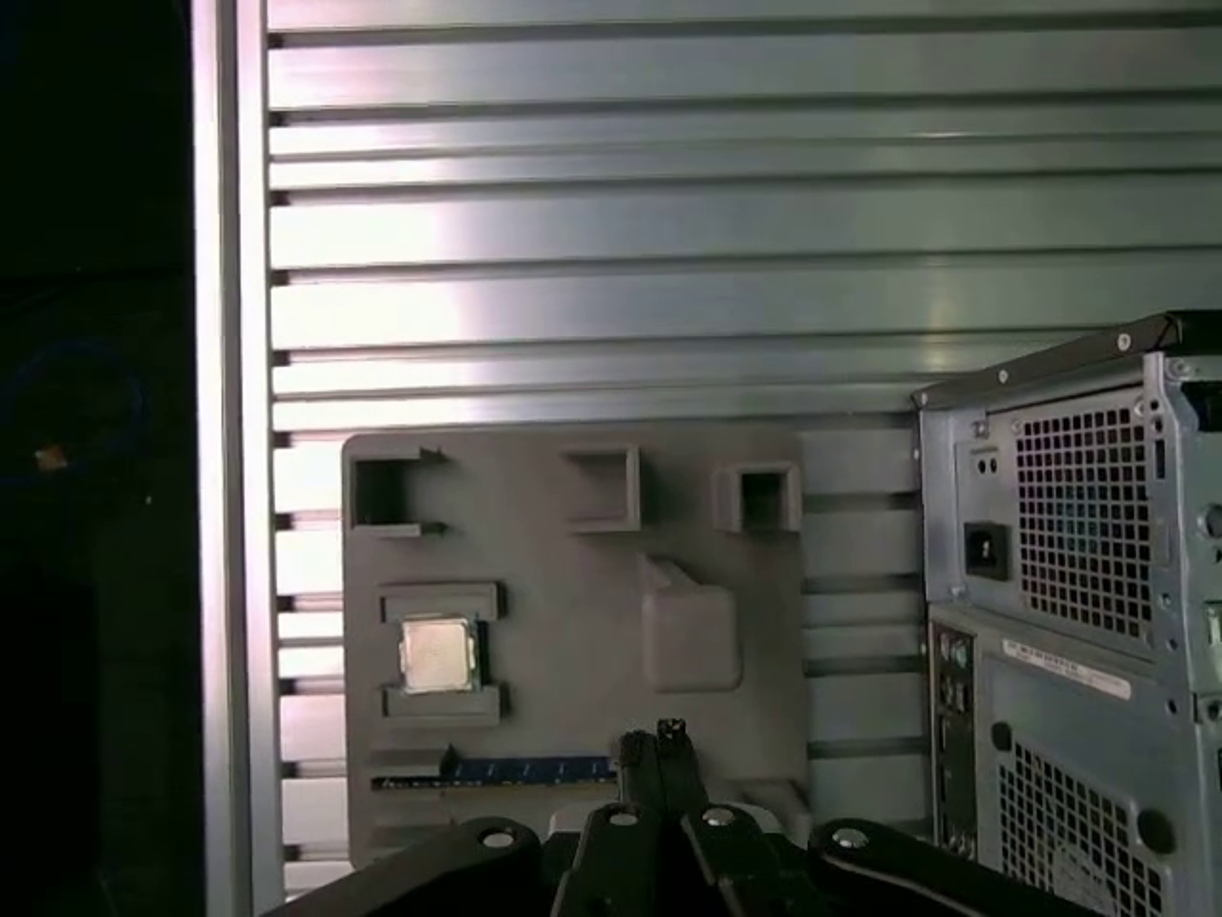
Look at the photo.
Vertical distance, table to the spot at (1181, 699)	16.7 cm.
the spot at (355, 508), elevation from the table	4.4 cm.
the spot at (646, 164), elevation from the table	0.0 cm.
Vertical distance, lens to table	36.5 cm.
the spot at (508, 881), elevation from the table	26.1 cm.
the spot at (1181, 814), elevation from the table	16.4 cm.
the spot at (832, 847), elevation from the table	26.0 cm.
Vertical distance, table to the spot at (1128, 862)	14.3 cm.
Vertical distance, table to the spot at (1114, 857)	13.5 cm.
